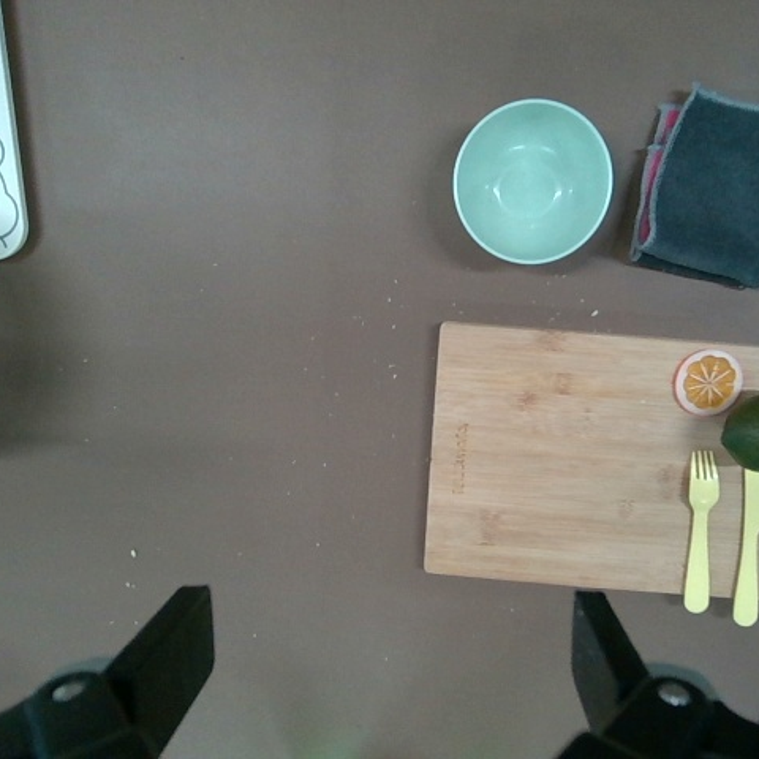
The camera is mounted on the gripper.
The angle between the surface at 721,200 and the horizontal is 8°.
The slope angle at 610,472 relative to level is 1°.
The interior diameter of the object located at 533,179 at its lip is 0.109 m.
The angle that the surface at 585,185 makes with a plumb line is 36°.
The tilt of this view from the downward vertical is 15°.
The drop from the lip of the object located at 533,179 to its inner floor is 0.038 m.
